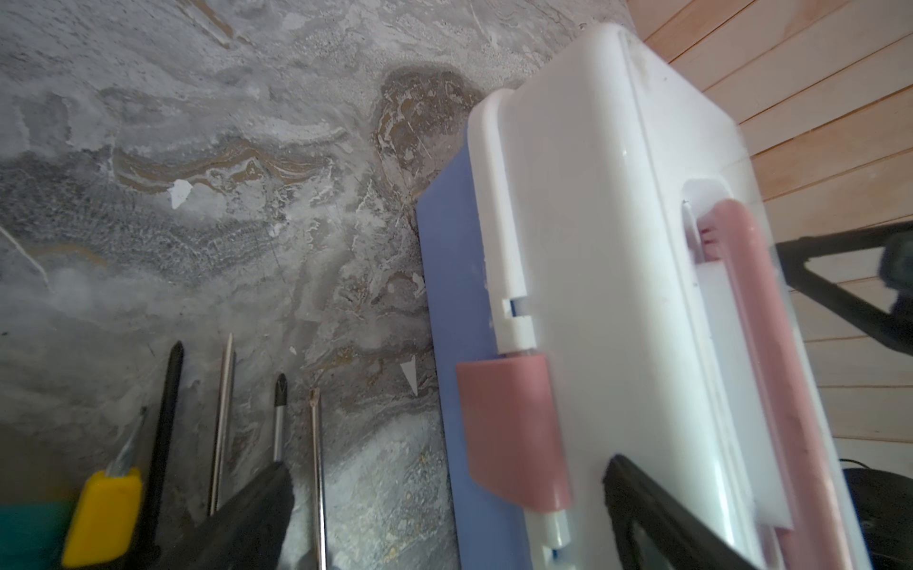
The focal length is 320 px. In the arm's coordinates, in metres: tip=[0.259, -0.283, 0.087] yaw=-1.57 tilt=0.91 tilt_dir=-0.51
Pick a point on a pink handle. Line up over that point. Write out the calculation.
Pink handle: pixel (816, 547)
Spot straight below the gripper: (359, 446)
Offset right in the image ≈ 0.105 m
Offset up in the image ≈ -0.021 m
Image right, in the arm's axes = (cos(yaw), sin(yaw)) = (cos(-1.57), sin(-1.57)) = (0.001, -1.000)
Image up, in the arm's axes = (-sin(yaw), cos(yaw)) = (1.000, 0.001)
Move = offset right × image right + offset up × image up = 0.105 × (0.001, -1.000) + (-0.021) × (1.000, 0.001) = (-0.021, -0.105) m
Goal = tip + move = (0.259, -0.283) + (-0.021, -0.105) = (0.238, -0.388) m
Distance to move = √((-0.021)² + (-0.105)²) = 0.107 m
Lined up before moving (within 0.02 m)? 0.107 ≥ 0.02, so no
